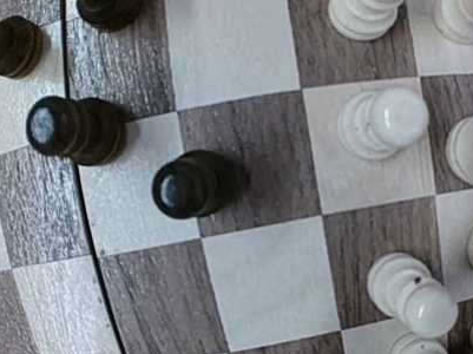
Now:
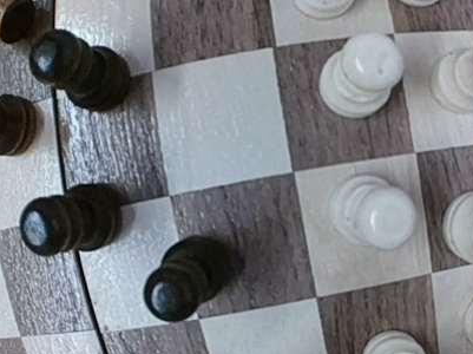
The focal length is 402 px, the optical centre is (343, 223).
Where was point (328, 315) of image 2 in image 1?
[333, 234]
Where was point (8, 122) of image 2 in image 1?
[16, 40]
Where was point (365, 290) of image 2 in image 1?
[370, 209]
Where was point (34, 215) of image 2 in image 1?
[43, 110]
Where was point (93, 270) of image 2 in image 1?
[93, 190]
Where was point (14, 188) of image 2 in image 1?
[15, 110]
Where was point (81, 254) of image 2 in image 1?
[82, 172]
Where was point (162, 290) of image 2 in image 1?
[172, 181]
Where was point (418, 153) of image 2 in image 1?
[421, 77]
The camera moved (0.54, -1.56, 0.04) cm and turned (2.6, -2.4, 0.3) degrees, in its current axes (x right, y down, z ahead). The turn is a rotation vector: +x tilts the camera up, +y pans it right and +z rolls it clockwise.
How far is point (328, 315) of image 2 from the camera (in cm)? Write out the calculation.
Same point in image 1: (333, 234)
Lens distortion: small
With the camera's turn undone = (333, 234) rotated by (-2.6, 2.4, -0.3) degrees = (350, 252)
Shift in y = 252 − 315 = -63 px
Pixels from centre = 252 − 223 = 29 px
Depth = (focal length × move down − pixels from centre × move ahead) / shift = (402 × (-1.56) − 29 × 0.04) / (-63) = (-627.12 − 1.16) / (-63) = -628.28 / (-63) = 10.0 cm
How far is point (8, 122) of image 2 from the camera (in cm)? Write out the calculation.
Same point in image 1: (16, 40)
Lens distortion: too large to triangulate
Depth ≈ 7.1 cm
